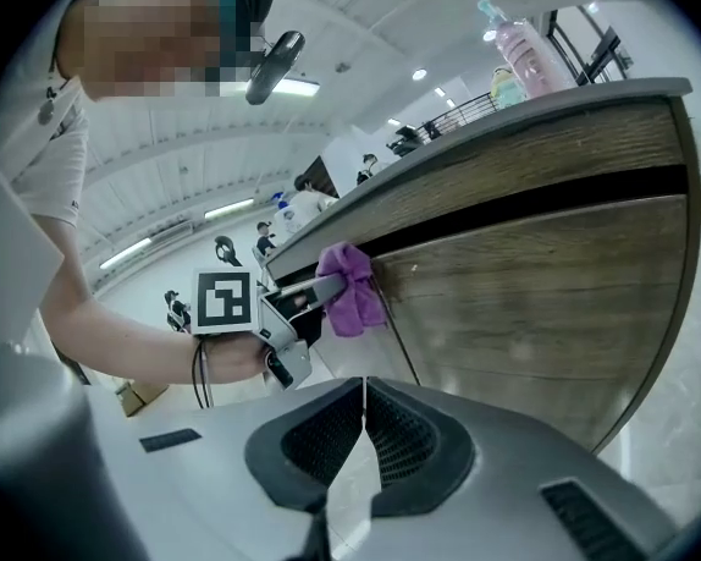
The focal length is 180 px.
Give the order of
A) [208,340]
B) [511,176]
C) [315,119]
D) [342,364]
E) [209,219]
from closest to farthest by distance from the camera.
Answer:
[511,176] < [208,340] < [342,364] < [315,119] < [209,219]

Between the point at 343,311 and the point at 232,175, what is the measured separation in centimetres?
432.4

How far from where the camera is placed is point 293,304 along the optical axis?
0.205 metres

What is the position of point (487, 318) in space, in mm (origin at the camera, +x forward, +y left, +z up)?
(178, -157, -43)

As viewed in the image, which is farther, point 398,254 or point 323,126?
point 323,126

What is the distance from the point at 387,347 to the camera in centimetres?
33.4

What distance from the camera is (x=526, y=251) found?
12.5cm

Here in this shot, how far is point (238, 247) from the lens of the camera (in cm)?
448.5

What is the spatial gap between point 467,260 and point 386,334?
0.195 m

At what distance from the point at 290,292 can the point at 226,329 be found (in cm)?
7.6

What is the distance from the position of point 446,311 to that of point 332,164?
162.61 inches

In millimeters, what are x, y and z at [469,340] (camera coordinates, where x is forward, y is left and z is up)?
(208, -155, -78)

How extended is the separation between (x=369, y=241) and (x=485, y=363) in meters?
0.233

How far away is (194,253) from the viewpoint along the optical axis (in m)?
3.847

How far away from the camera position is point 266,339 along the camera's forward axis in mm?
169

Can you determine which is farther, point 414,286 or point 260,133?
point 260,133

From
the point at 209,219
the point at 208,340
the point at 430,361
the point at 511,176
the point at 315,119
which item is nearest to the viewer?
the point at 511,176

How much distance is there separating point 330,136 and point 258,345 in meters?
4.089

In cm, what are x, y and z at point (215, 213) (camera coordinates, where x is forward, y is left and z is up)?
(345.1, 291.3, 145.5)

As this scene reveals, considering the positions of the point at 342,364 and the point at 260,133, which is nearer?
the point at 342,364

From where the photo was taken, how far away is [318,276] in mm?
260

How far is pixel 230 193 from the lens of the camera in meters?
3.426

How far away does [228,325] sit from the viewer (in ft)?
0.504
